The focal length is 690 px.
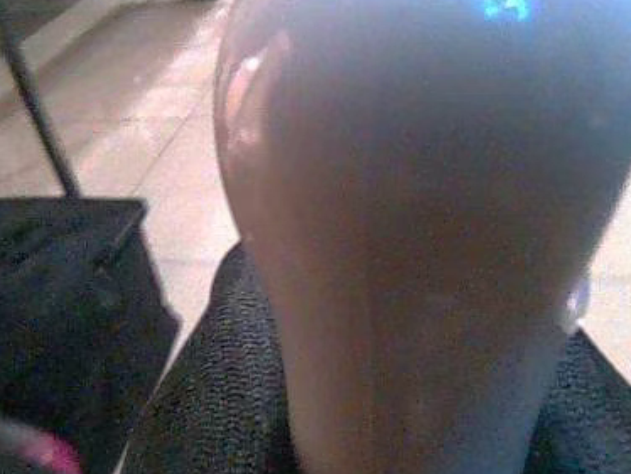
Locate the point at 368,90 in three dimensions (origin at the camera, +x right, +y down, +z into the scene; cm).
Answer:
(0.4, -1.0, 4.8)

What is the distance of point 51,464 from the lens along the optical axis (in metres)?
0.73

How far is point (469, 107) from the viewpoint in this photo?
0.05 metres

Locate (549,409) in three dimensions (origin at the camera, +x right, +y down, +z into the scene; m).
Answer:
(0.020, 0.015, 0.061)

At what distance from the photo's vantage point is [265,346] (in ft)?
0.20

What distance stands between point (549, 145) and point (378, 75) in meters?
0.01

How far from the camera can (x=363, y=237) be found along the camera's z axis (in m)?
0.05

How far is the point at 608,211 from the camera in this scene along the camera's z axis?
5.7cm

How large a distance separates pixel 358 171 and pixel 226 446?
25 millimetres

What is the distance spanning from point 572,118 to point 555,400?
26 mm

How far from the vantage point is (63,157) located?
1145mm

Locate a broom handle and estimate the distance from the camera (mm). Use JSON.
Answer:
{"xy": [442, 145], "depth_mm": 49}

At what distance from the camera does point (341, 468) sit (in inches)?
2.17

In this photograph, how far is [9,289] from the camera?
0.73m
